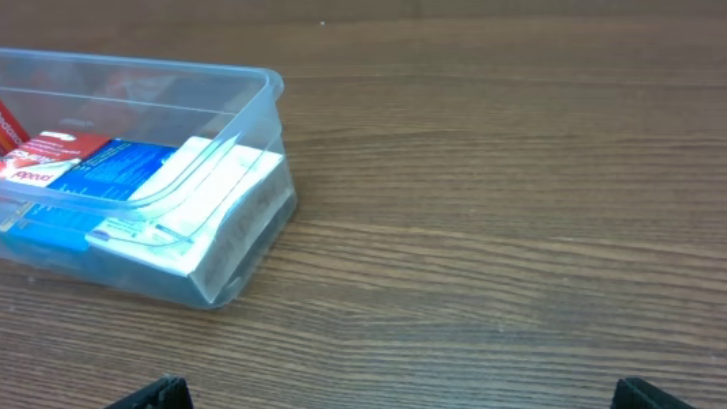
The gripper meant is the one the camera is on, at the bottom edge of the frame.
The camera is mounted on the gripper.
Relative to my gripper, is the container seen at x=146, y=101 on the left or the right?
Options: left | right
left
Report the depth value at the container seen at x=146, y=101.
Options: 24.0 inches | 12.6 inches
12.6 inches
